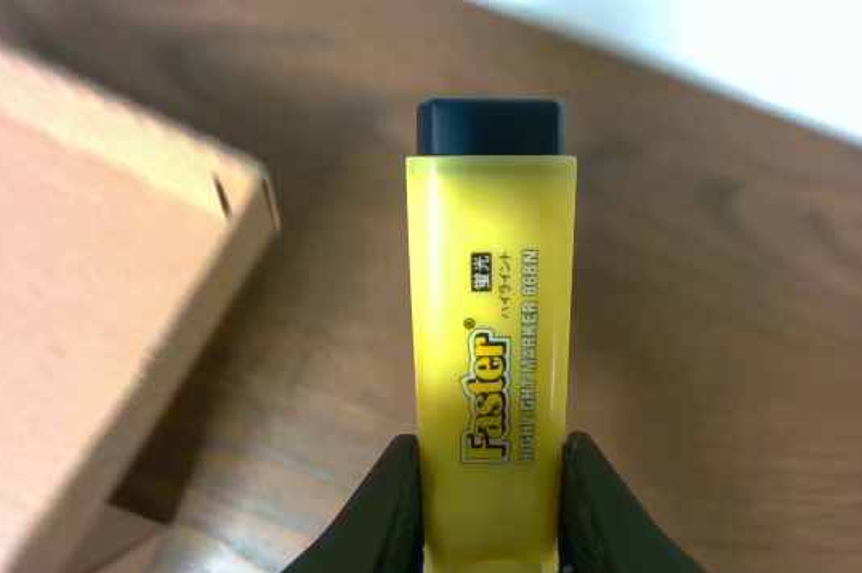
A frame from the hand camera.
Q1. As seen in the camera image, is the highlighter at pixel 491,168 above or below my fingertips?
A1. In the camera image, the highlighter at pixel 491,168 is above the fingertips.

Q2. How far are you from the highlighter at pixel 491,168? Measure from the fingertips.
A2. The highlighter at pixel 491,168 is 0.056 metres away.

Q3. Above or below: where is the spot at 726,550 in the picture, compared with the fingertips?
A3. The spot at 726,550 appears below the fingertips in the picture.

